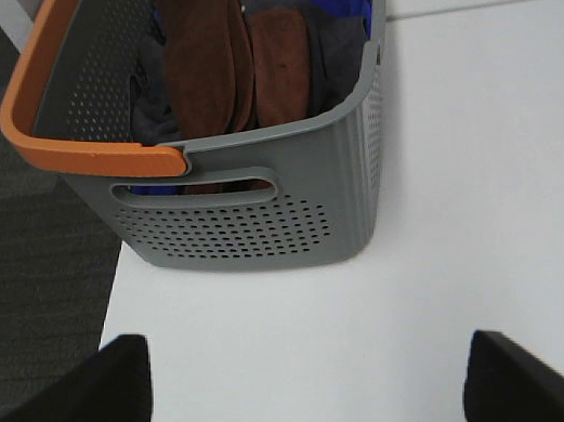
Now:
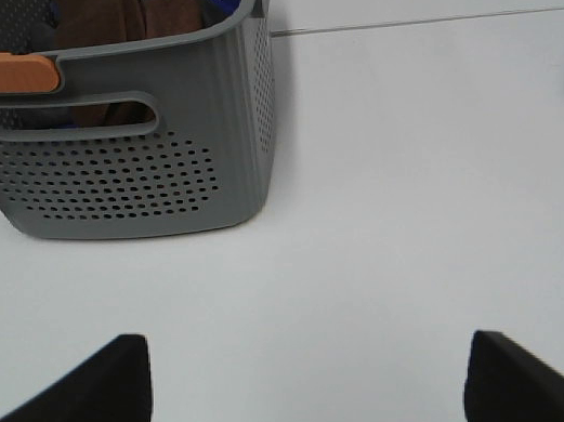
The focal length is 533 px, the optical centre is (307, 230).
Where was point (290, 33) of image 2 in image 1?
[395, 17]
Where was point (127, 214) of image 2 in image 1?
[242, 255]
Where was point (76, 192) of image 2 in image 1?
[197, 239]
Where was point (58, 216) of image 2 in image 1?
[181, 255]
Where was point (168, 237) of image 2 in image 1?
[279, 268]
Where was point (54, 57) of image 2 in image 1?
[181, 148]
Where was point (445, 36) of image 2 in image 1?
out of view
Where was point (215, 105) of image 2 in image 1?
[332, 172]
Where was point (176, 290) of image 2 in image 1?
[291, 328]
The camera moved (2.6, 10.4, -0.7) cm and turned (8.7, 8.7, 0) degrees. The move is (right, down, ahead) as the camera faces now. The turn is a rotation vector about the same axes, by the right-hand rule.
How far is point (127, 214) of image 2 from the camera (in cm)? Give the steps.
Match in image 1: (242, 255)
Lens distortion: small
With the camera's turn undone = (242, 255) rotated by (-8.7, -8.7, 0) degrees = (155, 340)
Disparity in y = 340 - 214 = 126 px
Pixels from centre = 340 - 230 = 110 px
Depth = (focal length * move down - pixels from centre * move ahead) / disparity = (533 * 10.4 - 110 * (-0.7)) / 126 = (5543.2 - (-77)) / 126 = 5620.2 / 126 = 44.6 cm
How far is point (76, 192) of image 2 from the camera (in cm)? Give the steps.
Match in image 1: (197, 239)
Lens distortion: small
With the camera's turn undone = (197, 239) rotated by (-8.7, -8.7, 0) degrees = (107, 323)
Disparity in y = 323 - 192 = 131 px
Pixels from centre = 323 - 230 = 93 px
Depth = (focal length * move down - pixels from centre * move ahead) / disparity = (533 * 10.4 - 93 * (-0.7)) / 131 = (5543.2 - (-65.1)) / 131 = 5608.3 / 131 = 42.8 cm
